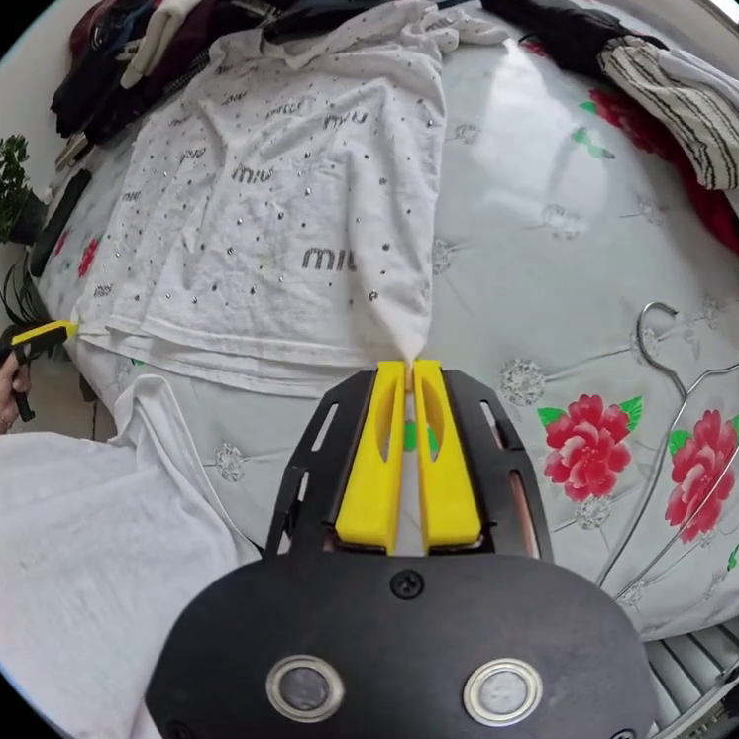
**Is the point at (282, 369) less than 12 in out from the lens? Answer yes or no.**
yes

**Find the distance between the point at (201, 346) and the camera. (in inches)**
approx. 9.1 in

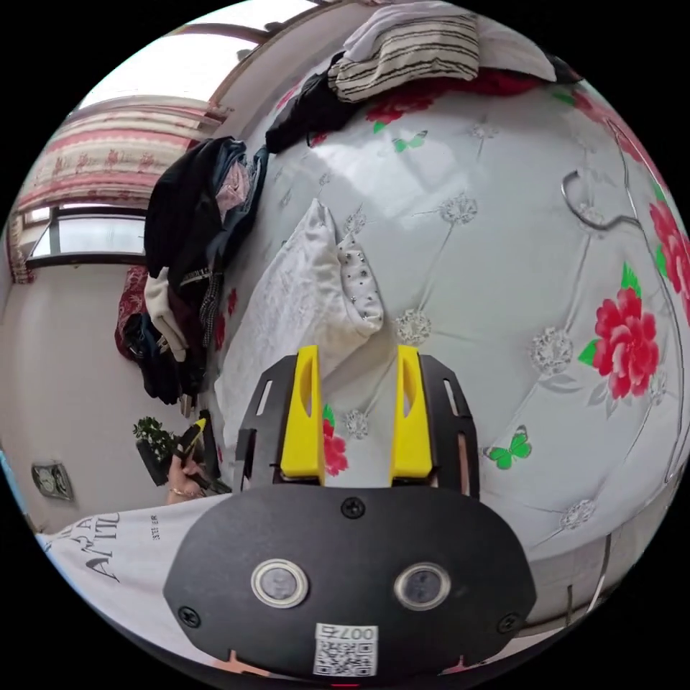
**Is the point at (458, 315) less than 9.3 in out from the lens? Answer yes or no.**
yes

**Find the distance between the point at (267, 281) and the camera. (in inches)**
approx. 13.4 in

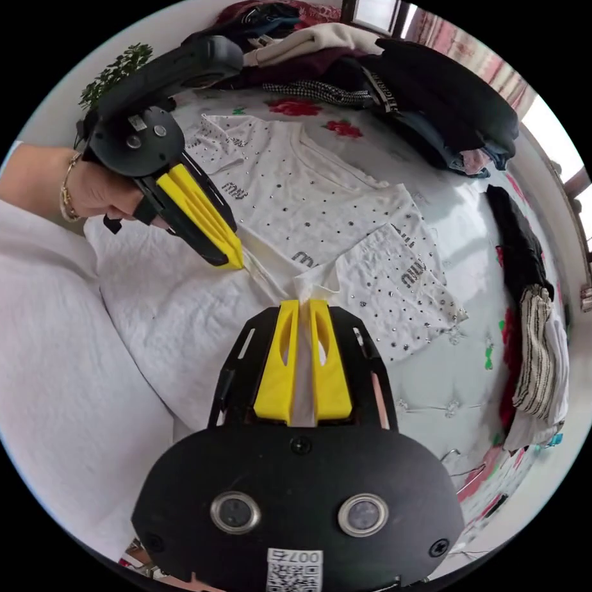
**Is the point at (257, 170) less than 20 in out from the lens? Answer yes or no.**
yes

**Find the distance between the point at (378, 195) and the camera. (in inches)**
approx. 9.4 in

